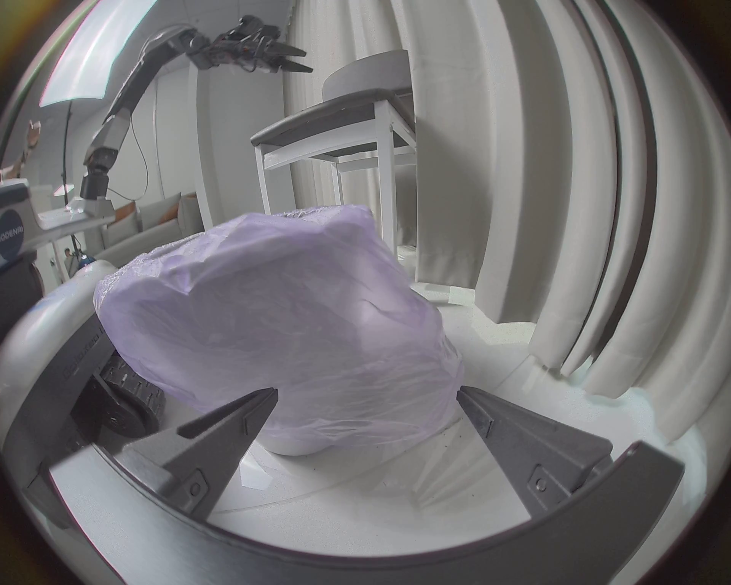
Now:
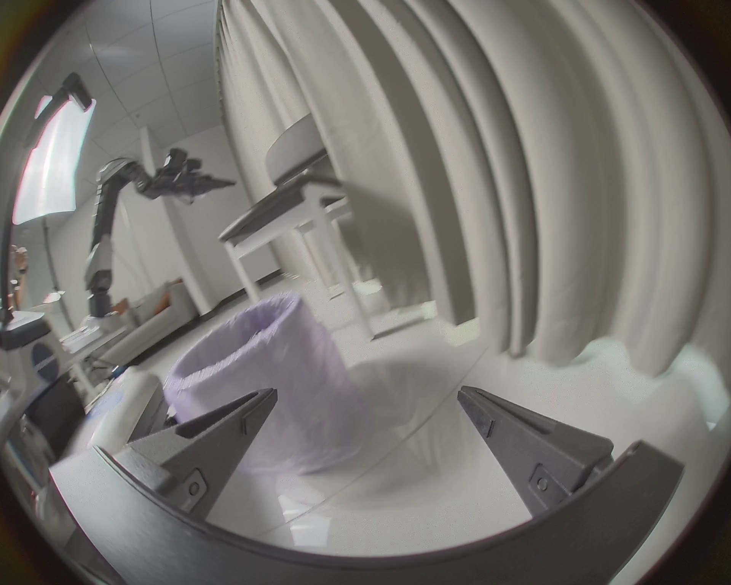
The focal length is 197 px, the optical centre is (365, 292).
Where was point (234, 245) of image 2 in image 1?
[265, 153]
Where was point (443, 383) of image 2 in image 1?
[475, 385]
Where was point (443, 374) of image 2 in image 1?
[476, 374]
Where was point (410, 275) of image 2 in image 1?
[457, 250]
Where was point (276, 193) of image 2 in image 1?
[340, 101]
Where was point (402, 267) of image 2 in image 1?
[452, 239]
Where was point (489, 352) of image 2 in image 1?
[529, 363]
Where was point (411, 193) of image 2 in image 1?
[508, 153]
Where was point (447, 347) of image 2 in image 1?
[482, 343]
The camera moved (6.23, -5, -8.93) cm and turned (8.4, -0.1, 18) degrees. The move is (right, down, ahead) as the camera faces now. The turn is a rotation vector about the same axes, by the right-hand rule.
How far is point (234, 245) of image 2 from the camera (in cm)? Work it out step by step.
In image 1: (265, 153)
Lens distortion: too large to triangulate
Depth ≈ 52.1 cm
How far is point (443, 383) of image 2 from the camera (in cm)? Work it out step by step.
In image 1: (475, 385)
Lens distortion: too large to triangulate
Depth ≈ 32.4 cm
